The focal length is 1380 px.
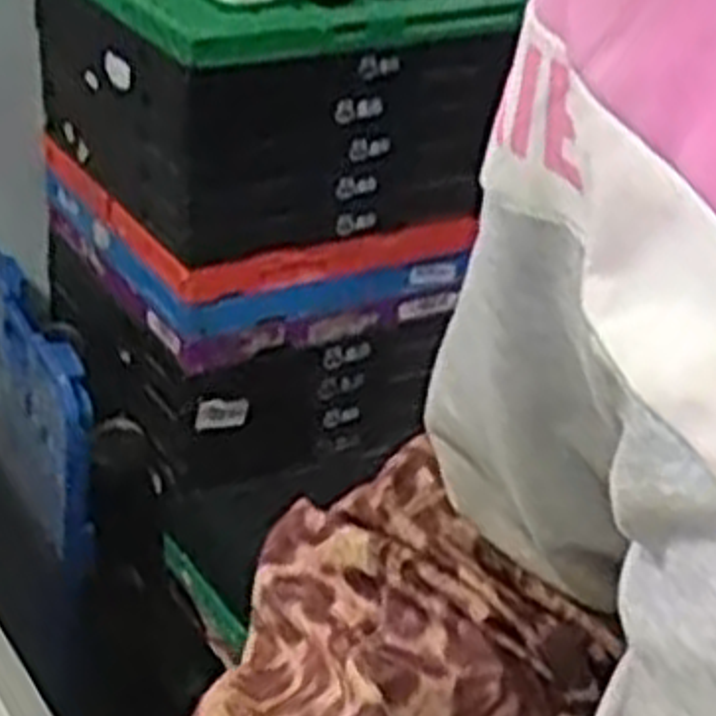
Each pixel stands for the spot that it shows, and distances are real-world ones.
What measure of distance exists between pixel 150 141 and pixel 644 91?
1160 millimetres

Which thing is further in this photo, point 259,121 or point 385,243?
point 385,243

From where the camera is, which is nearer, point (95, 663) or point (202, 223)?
point (202, 223)

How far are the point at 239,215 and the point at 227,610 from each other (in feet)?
1.37

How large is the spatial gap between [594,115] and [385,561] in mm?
185

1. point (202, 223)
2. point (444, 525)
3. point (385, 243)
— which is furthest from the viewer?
point (385, 243)

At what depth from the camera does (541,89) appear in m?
0.30

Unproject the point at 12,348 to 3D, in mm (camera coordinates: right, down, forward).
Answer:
(-363, -10, 1447)

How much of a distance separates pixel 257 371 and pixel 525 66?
1155 millimetres

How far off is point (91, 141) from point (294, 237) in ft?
0.77

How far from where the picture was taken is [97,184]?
4.836 ft

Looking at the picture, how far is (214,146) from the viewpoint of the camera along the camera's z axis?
1302mm

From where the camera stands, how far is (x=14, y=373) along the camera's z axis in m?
1.45

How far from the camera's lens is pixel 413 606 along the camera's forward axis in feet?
1.38

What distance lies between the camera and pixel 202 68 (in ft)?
4.14

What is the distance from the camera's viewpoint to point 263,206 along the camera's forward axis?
54.00 inches

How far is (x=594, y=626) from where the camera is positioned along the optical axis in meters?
0.41

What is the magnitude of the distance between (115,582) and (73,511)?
0.381 feet

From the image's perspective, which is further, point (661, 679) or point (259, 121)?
point (259, 121)

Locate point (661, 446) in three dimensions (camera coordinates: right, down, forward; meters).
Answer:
(0.055, 0.016, 0.256)

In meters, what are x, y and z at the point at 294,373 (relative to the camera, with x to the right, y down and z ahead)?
(-0.067, 0.017, 1.465)

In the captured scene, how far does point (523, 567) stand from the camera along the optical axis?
0.41 meters

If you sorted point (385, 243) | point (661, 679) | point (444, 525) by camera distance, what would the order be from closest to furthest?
point (661, 679) → point (444, 525) → point (385, 243)
